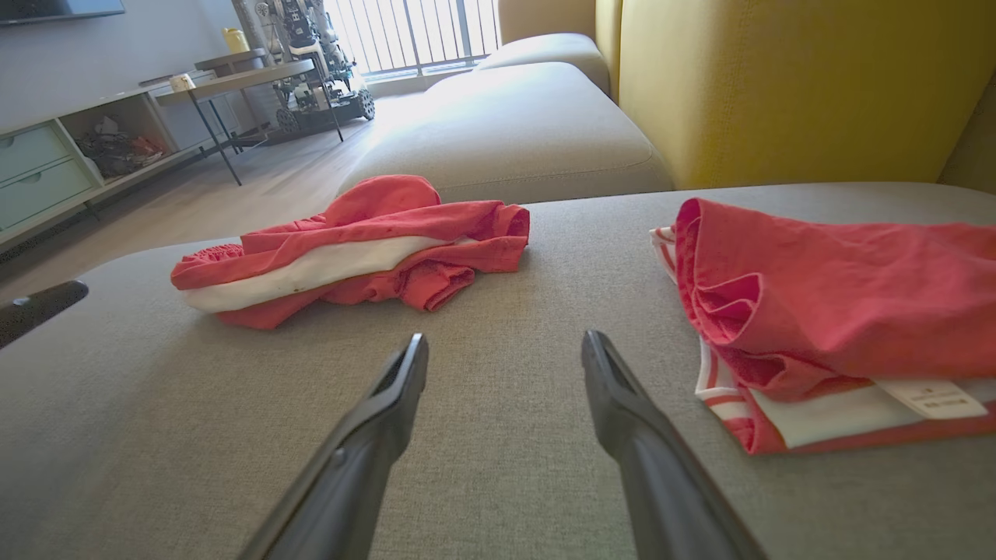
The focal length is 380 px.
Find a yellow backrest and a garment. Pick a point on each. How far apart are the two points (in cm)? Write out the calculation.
Yellow backrest: pixel (783, 90), depth ≈ 43.6 cm
Garment: pixel (392, 246), depth ≈ 25.7 cm
Gap in the image plane ≈ 44.8 cm
Depth gap = 43.6 - 25.7 = 17.9 cm
Distance = √(gap in the image plane² + depth gap²) = √(44.8² + 17.9²) = 48.2 cm
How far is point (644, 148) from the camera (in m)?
0.59
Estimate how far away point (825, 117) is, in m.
0.43
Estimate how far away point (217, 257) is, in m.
0.28
